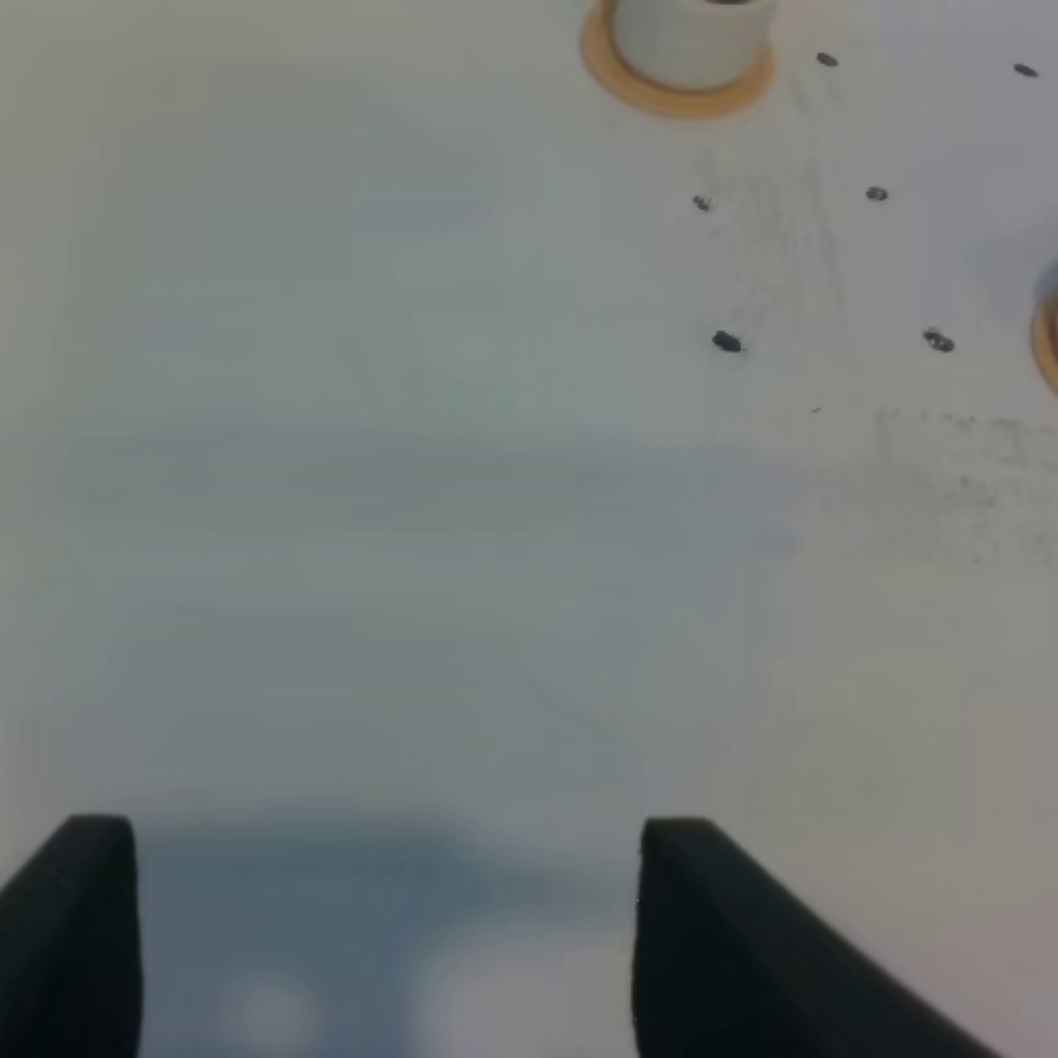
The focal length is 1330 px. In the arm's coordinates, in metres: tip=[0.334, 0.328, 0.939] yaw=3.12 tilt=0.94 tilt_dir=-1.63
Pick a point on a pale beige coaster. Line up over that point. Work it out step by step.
Pale beige coaster: at (613, 76)
Going straight down, the gripper lands: below the image
Gap right in the image: about 0.099 m
Gap up in the image: about 0.346 m
Image right, in the arm's axes = (cos(yaw), sin(yaw)) = (cos(3.12), sin(3.12)) = (-1.000, 0.022)
Image up, in the arm's axes = (-sin(yaw), cos(yaw)) = (-0.022, -1.000)
Move = gap right * image right + gap up * image up = 0.099 * (-1.000, 0.022) + 0.346 * (-0.022, -1.000) = (-0.107, -0.344) m
Goal = tip + move = (0.334, 0.328) + (-0.107, -0.344) = (0.227, -0.016) m
Length of the move = sqrt((-0.107)^2 + (-0.344)^2) = 0.360 m
Already lined up (within 0.02 m)? 0.360 >= 0.02, so no
